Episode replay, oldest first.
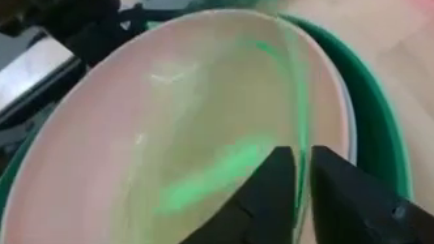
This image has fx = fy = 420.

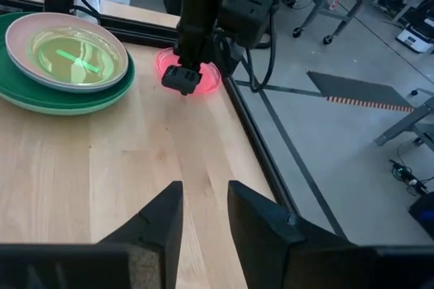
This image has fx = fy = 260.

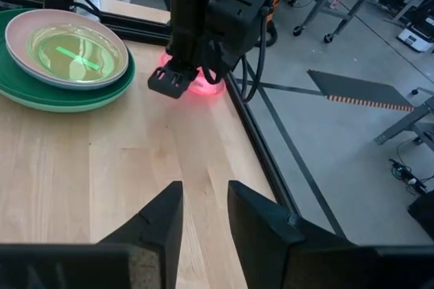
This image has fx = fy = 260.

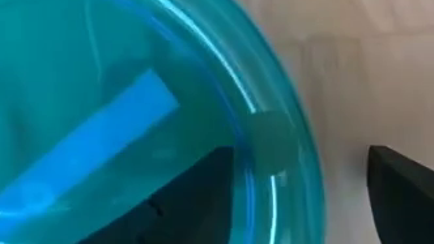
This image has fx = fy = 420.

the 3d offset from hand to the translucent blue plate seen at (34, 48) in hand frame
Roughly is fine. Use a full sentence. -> To bring the fingertips to the translucent blue plate seen at (34, 48), the gripper must move 0.07 m to the left, 0.03 m up and 0.01 m forward.
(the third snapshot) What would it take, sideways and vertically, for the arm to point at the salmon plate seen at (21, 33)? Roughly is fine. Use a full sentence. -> The sideways and vertical offset from the gripper's axis to the salmon plate seen at (21, 33) is 0.26 m to the left and 0.08 m up.
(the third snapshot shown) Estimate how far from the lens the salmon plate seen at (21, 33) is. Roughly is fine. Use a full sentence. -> The distance from the camera to the salmon plate seen at (21, 33) is 0.41 m.
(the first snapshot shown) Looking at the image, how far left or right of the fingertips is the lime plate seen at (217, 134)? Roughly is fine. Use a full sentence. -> I need to move sideways to line up with the lime plate seen at (217, 134), and the move is 0.03 m to the left.
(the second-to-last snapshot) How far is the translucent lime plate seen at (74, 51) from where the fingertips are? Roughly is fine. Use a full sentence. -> The gap from the gripper tips to the translucent lime plate seen at (74, 51) is around 0.44 m.
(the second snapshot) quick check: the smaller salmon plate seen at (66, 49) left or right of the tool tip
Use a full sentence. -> The smaller salmon plate seen at (66, 49) lies to the gripper's left.
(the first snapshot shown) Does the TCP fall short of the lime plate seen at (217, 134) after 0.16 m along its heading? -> no
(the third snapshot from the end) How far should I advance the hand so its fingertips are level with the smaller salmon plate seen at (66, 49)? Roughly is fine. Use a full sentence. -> The approach depth from the fingertips to the smaller salmon plate seen at (66, 49) is about 0.39 m.
